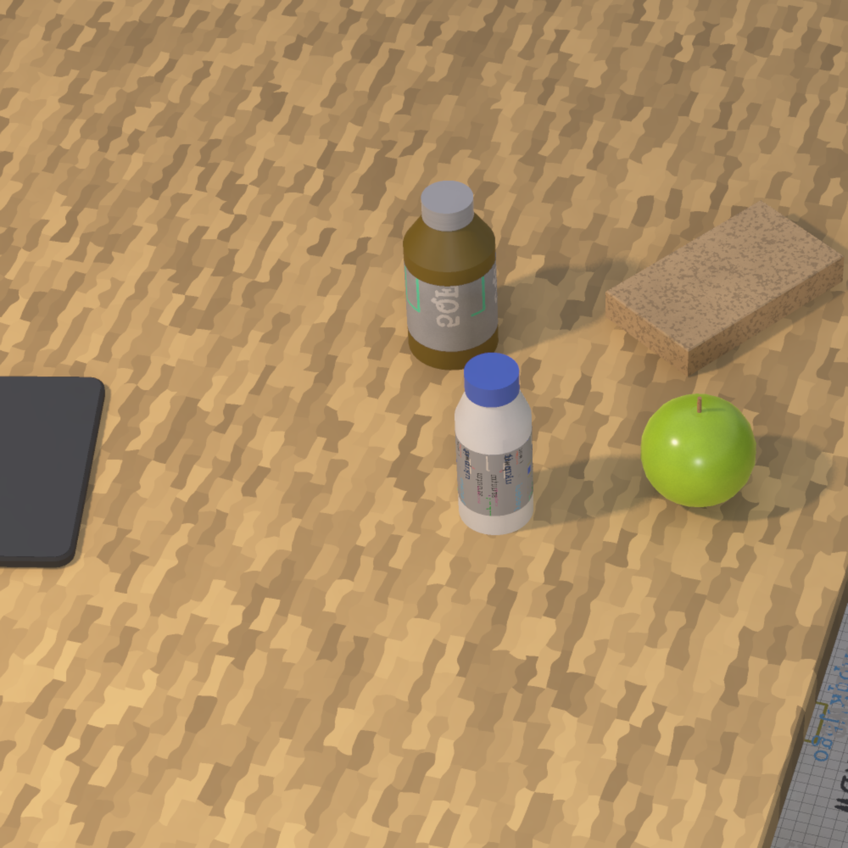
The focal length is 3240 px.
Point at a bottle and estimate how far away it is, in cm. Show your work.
Pixel: (493, 447)
Endpoints: (455, 445), (531, 442)
Apparent span = sqrt((531 - 455)**2 + (445 - 442)**2) = 76 px
True span ~ 4.2 cm
Depth = focal length * true span / apparent span = 3240 * 4.2 / 76 = 179.1 cm
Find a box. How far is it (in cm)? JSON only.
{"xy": [723, 287], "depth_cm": 192.3}
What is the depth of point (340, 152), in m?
2.066
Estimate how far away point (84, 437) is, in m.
1.870
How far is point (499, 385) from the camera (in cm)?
174.5
